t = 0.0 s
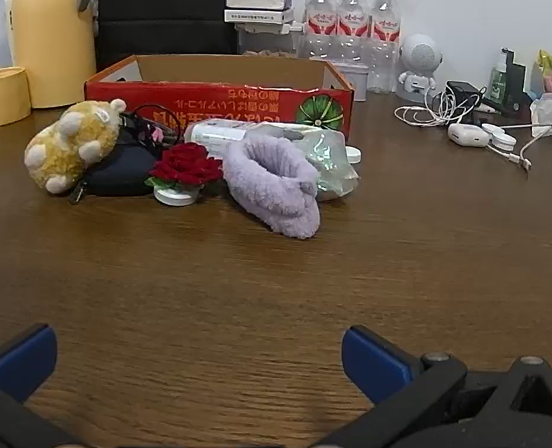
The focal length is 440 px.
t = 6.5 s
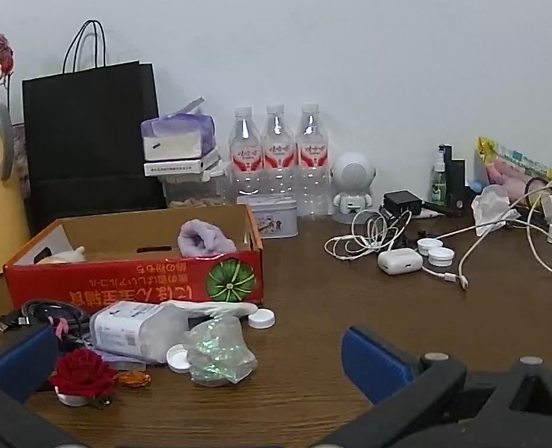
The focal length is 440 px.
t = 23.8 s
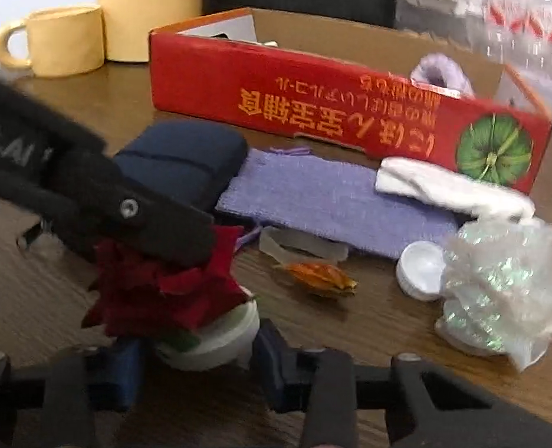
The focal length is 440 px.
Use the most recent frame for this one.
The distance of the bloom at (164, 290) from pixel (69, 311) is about 0.082 metres.
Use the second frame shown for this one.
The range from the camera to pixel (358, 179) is 0.797 metres.
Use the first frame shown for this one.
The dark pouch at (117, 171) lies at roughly 0.365 metres from the camera.
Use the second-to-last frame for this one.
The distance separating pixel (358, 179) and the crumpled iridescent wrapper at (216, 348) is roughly 0.522 metres.
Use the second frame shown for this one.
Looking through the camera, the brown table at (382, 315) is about 0.481 metres away.
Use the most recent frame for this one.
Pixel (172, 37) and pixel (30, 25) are 0.228 metres apart.
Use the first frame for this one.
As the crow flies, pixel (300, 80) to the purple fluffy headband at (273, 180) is 0.426 metres.
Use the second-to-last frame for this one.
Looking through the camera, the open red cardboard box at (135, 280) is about 0.490 metres away.
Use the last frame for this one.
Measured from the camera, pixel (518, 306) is 0.150 metres away.
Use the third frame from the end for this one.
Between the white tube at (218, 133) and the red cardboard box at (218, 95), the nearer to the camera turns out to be the white tube.
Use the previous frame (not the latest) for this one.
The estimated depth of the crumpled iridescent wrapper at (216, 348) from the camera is 0.350 metres.
